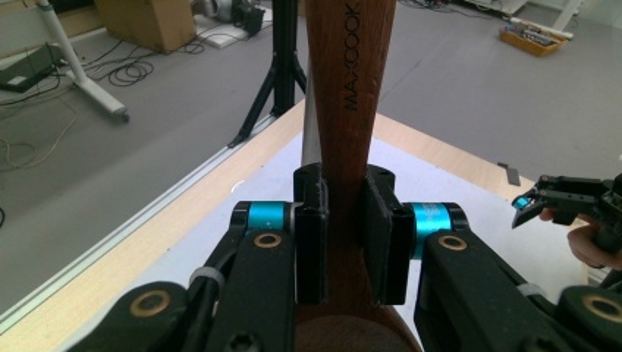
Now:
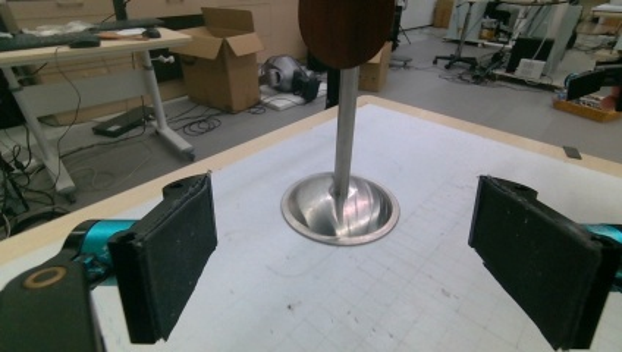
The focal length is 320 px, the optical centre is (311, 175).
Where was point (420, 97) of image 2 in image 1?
hidden
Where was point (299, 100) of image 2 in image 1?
[242, 34]
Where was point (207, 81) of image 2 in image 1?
[128, 13]
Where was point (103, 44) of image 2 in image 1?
out of view
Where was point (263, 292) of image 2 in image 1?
out of view
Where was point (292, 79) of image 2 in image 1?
[231, 8]
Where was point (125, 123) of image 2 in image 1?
[31, 73]
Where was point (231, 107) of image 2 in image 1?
[162, 47]
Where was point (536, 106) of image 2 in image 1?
[484, 38]
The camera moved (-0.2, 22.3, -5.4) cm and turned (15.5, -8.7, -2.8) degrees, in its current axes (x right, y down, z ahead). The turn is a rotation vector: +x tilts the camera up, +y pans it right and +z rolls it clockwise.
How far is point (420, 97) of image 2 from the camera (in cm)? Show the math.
In image 1: hidden, so can't triangulate
Estimated depth ≈ 273.4 cm
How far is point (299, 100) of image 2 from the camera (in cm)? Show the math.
In image 1: (242, 34)
Lens distortion: small
With the camera's turn undone = (242, 34) rotated by (-15.5, 8.7, 2.8) degrees = (299, 128)
Shift in y = 128 - 100 = 28 px
Pixels from centre = 128 - 175 = -47 px
Depth = (focal length × move down - pixels from centre × move ahead) / shift = (320 × 22.3 - (-47) × (-5.4)) / 28 = (7136 - 253.8) / 28 = 6882.2 / 28 = 245.8 cm
